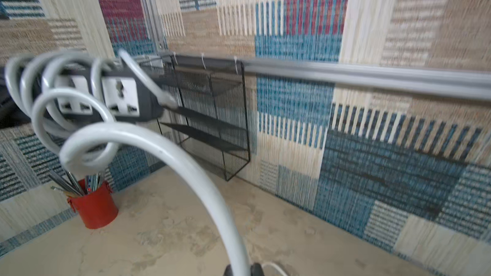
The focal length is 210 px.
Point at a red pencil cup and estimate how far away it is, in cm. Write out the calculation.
Location: (96, 208)
Edge pixels: (88, 193), (103, 226)
Size in pixels = sqrt((103 - 88)^2 + (226 - 193)^2) = 36 px
Physical size ≈ 10.9 cm
Depth = focal length * physical size / size in pixels = 210 * 10.9 / 36 = 63.6 cm
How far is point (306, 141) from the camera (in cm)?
56.4
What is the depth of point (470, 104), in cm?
33.6
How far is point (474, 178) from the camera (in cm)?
36.6
